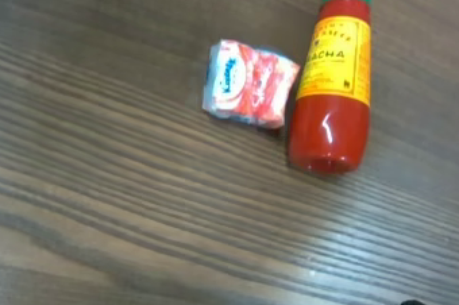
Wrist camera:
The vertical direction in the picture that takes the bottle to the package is up.
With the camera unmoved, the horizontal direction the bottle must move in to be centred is left.
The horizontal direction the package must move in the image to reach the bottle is right.
